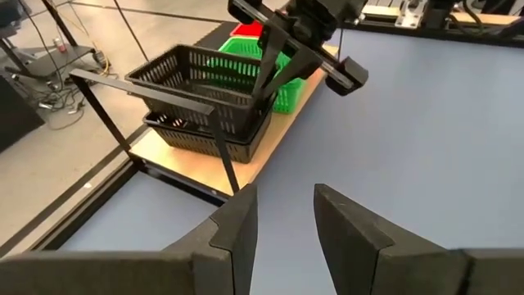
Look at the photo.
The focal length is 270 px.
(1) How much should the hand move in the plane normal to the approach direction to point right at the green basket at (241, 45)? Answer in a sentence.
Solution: The sideways and vertical offset from the gripper's axis to the green basket at (241, 45) is 5.4 cm to the left and 7.0 cm up.
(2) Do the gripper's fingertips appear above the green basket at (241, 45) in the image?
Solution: No.
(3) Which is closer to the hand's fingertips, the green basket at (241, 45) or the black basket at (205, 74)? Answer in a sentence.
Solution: Checking the green basket at (241, 45) against the black basket at (205, 74), the one nearer my gripper is the black basket.
